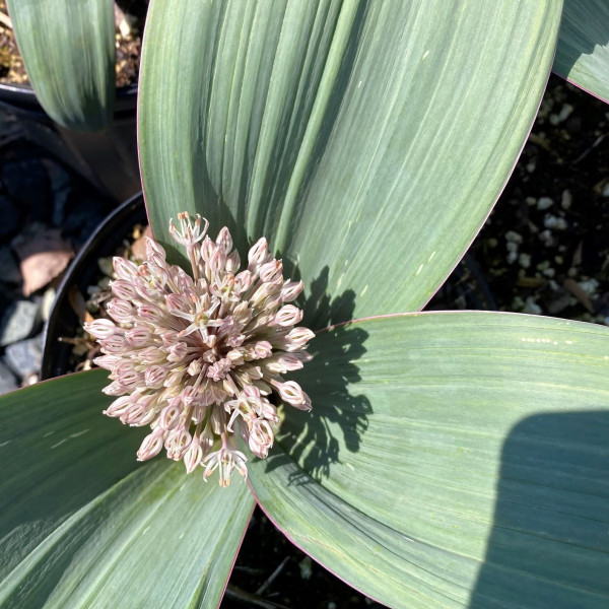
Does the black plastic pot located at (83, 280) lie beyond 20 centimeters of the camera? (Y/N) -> Y.
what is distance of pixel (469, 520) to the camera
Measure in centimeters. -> Somewhere near 20.8 centimeters.
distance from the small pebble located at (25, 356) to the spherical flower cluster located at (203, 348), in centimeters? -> It comes to 18.6 centimeters.
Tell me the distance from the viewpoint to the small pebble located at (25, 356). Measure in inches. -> Close to 15.5 inches.
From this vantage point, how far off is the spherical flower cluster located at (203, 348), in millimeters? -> 233 millimeters from the camera.
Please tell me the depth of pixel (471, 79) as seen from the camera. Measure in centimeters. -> Roughly 21.4 centimeters.
